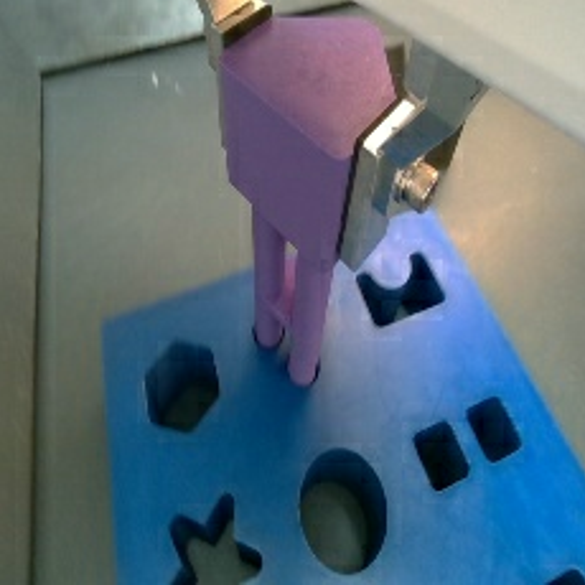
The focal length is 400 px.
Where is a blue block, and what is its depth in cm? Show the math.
Position in the image: (433, 420)
Opposite edges: (108, 399), (537, 399)
Apparent size = 537 - 108 = 429 px
Real size: about 23.4 cm
Distance = focal length * real size / apparent size = 400 * 23.4 / 429 = 21.8 cm
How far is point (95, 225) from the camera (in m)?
0.34
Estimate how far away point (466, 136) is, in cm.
39.2
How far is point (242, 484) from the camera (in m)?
0.20
